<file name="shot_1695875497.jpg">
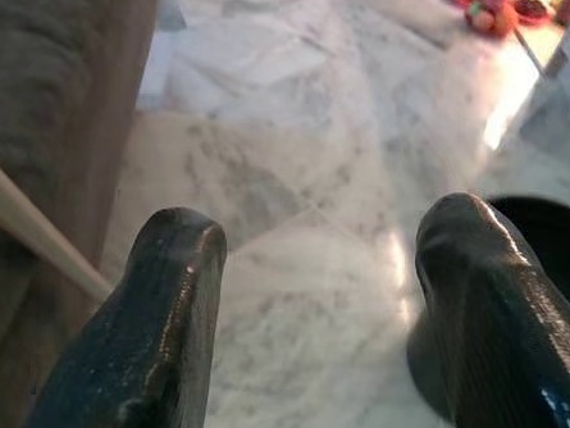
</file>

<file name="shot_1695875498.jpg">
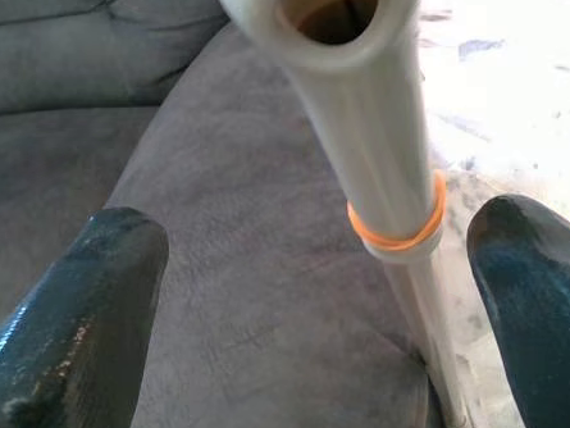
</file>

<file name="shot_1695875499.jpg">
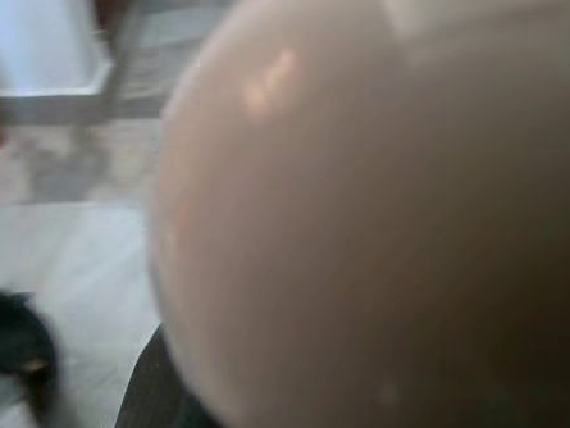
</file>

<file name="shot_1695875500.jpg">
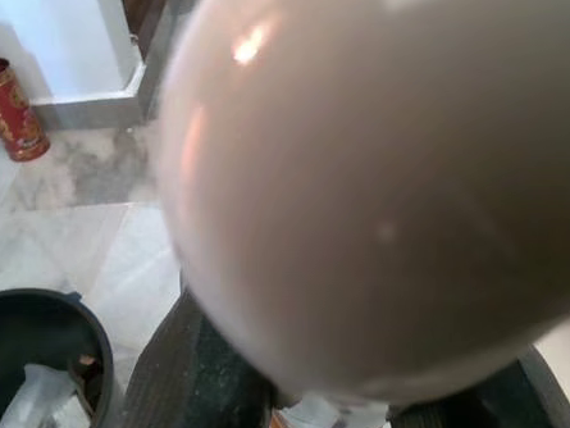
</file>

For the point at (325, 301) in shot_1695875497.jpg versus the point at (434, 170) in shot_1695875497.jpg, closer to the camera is the point at (325, 301) in shot_1695875497.jpg.
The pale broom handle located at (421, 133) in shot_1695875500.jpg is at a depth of 0.06 meters.
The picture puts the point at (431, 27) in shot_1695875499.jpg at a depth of 0.07 meters.
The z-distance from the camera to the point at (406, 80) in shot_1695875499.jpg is 0.06 meters.
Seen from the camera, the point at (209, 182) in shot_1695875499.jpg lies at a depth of 0.07 meters.
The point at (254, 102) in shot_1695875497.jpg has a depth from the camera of 1.26 meters.
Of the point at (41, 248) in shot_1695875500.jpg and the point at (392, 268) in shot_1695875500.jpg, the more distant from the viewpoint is the point at (41, 248) in shot_1695875500.jpg.
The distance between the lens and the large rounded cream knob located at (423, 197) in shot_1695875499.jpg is 0.05 meters.
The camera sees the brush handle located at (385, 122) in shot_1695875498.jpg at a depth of 0.07 meters.
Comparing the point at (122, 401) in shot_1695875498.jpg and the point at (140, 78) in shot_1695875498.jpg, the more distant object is the point at (140, 78) in shot_1695875498.jpg.
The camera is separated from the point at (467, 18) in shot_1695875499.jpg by 0.07 meters.
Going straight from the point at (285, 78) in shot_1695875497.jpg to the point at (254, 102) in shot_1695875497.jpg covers 0.13 meters.
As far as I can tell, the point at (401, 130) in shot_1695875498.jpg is 0.08 meters from the camera.
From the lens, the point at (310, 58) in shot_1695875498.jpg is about 0.06 meters away.
